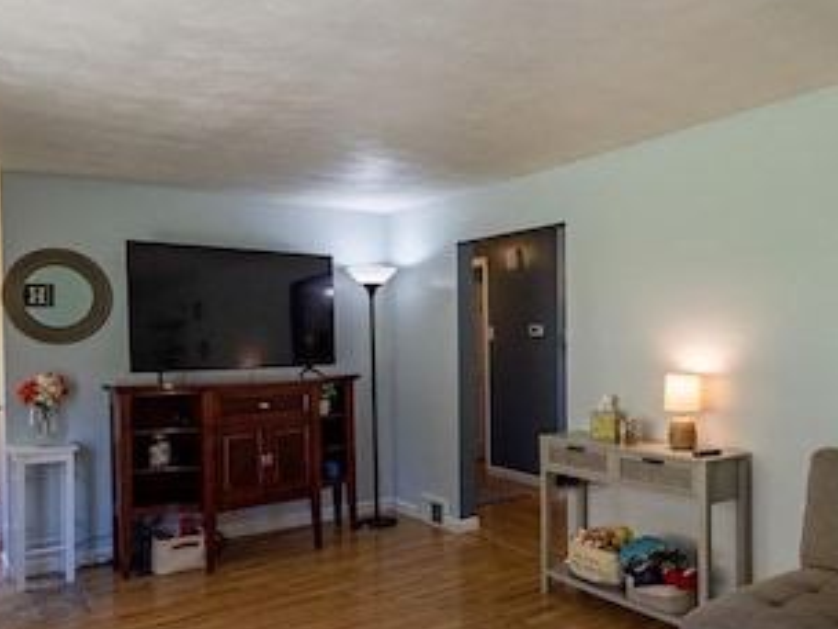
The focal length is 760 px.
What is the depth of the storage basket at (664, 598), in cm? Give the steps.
Endpoints: (627, 590), (694, 605)
Actual span ≈ 30.2 cm
Span in pixels = √((694 − 627)² + (605 − 590)²) = 69 px
Depth = focal length × actual span ÷ span in pixels = 760 × 30.2 ÷ 69 = 332.6 cm
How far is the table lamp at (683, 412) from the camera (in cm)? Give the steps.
Endpoints: (683, 372), (680, 451)
Actual span ≈ 35.7 cm
Span in pixels = √((683 − 680)² + (451 − 372)²) = 79 px
Depth = focal length × actual span ÷ span in pixels = 760 × 35.7 ÷ 79 = 343.4 cm
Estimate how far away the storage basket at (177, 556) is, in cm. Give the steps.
Endpoints: (149, 552), (205, 552)
Actual span ≈ 32.1 cm
Span in pixels = 205 − 149 = 56 px
Depth = focal length × actual span ÷ span in pixels = 760 × 32.1 ÷ 56 = 435.6 cm
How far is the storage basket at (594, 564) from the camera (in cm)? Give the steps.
Endpoints: (567, 551), (622, 576)
Actual span ≈ 28.5 cm
Span in pixels = √((622 − 567)² + (576 − 551)²) = 60 px
Depth = focal length × actual span ÷ span in pixels = 760 × 28.5 ÷ 60 = 361.0 cm
